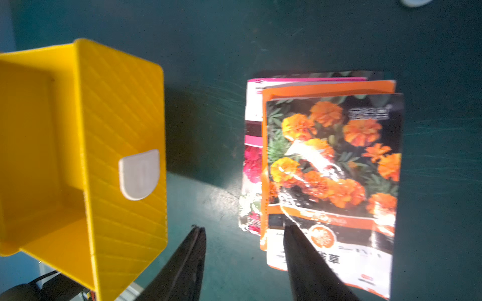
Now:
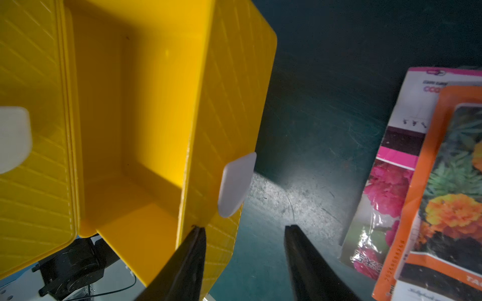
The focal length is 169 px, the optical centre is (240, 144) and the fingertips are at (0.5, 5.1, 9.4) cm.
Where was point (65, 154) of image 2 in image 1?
out of view
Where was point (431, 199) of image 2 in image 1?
[272, 165]
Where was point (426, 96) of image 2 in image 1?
[258, 97]
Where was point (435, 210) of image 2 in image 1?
[275, 172]
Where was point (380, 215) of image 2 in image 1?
[254, 185]
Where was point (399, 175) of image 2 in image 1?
[256, 153]
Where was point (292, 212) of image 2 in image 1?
[209, 201]
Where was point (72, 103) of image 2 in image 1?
out of view
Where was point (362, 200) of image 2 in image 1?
[243, 177]
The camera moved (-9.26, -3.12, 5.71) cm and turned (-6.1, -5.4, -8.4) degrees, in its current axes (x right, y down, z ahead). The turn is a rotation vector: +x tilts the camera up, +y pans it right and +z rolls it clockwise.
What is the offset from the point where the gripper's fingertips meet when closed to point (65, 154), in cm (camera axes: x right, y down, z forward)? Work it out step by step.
In image 1: out of view, so can't triangulate
Depth by eye ≈ 12.6 cm
Right of the camera = (x − centre x) × depth ÷ focal length = (65 − 240) × 12.6 ÷ 169 = -13.0 cm
Down from the camera = (y − centre y) × depth ÷ focal length = (154 − 144) × 12.6 ÷ 169 = 0.7 cm
Offset = (right, down, depth) − fingertips = (-13.0, 0.7, 12.6) − (0.5, 5.1, 9.4) = (-13.5, -4.4, 3.2) cm
Is that point where the fingertips would close? no
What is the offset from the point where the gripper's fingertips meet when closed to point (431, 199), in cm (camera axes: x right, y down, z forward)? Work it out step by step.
In image 1: (272, 165)
Lens distortion: small
Corrected for the turn = (272, 165) rotated by (6.1, 5.4, 8.4) degrees = (286, 153)
Shift in x = 286 − 431 = -145 px
Pixels from centre = 286 − 240 = 46 px
Depth = (focal length × move right − pixels from centre × move ahead) ÷ shift = (169 × (-9.26) − 46 × 5.71) ÷ (-145) = (-1564.94 − 262.66) ÷ (-145) = -1827.6 ÷ (-145) = 12.6 cm
Right of the camera ≈ 14.3 cm
Down from the camera ≈ 3.9 cm
Offset = (right, down, depth) − fingertips = (14.3, 3.9, 12.6) − (0.5, 5.1, 9.4) = (13.8, -1.2, 3.2) cm
Is that point where the fingertips would close? no
